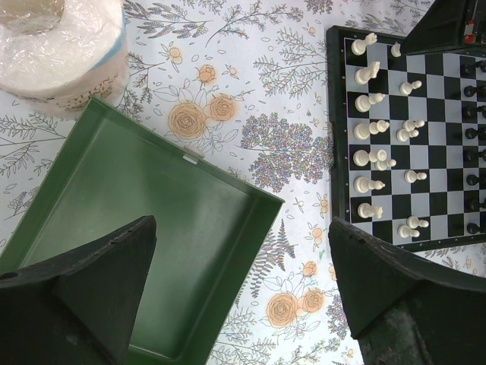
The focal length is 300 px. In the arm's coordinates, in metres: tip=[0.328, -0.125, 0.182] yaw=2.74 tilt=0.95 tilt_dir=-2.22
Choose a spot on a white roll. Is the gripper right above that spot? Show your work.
White roll: pixel (63, 47)
Where the gripper would land: (190, 209)
Gap right in the picture: about -0.094 m
Gap up in the picture: about 0.102 m
Picture right, in the arm's axes = (cos(yaw), sin(yaw)) = (cos(2.74), sin(2.74)) = (-0.920, 0.391)
Picture up, in the arm's axes = (-sin(yaw), cos(yaw)) = (-0.391, -0.920)
Move = gap right * picture right + gap up * picture up = -0.094 * (-0.920, 0.391) + 0.102 * (-0.391, -0.920) = (0.047, -0.131) m
Goal = tip + move = (0.328, -0.125) + (0.047, -0.131) = (0.375, -0.256) m
Distance to move = sqrt(0.047^2 + (-0.131)^2) = 0.139 m
Lined up (within 0.02 m)? 0.139 >= 0.02, so no
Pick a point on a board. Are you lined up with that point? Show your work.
Board: pixel (436, 199)
Where the gripper would land: (190, 209)
Gap right in the picture: about 0.326 m
Gap up in the picture: about 0.012 m
Picture right, in the arm's axes = (cos(yaw), sin(yaw)) = (cos(2.74), sin(2.74)) = (-0.920, 0.391)
Picture up, in the arm's axes = (-sin(yaw), cos(yaw)) = (-0.391, -0.920)
Move = gap right * picture right + gap up * picture up = 0.326 * (-0.920, 0.391) + 0.012 * (-0.391, -0.920) = (-0.305, 0.116) m
Goal = tip + move = (0.328, -0.125) + (-0.305, 0.116) = (0.023, -0.009) m
Distance to move = sqrt((-0.305)^2 + 0.116^2) = 0.326 m
Lined up (within 0.02 m)? 0.326 >= 0.02, so no
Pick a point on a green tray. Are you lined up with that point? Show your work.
Green tray: pixel (115, 174)
Where the gripper would land: (190, 209)
Gap right in the picture: about -0.073 m
Gap up in the picture: about 0.033 m
Picture right, in the arm's axes = (cos(yaw), sin(yaw)) = (cos(2.74), sin(2.74)) = (-0.920, 0.391)
Picture up, in the arm's axes = (-sin(yaw), cos(yaw)) = (-0.391, -0.920)
Move = gap right * picture right + gap up * picture up = -0.073 * (-0.920, 0.391) + 0.033 * (-0.391, -0.920) = (0.054, -0.059) m
Goal = tip + move = (0.328, -0.125) + (0.054, -0.059) = (0.382, -0.184) m
Distance to move = sqrt(0.054^2 + (-0.059)^2) = 0.080 m
Lined up (within 0.02 m)? 0.080 >= 0.02, so no
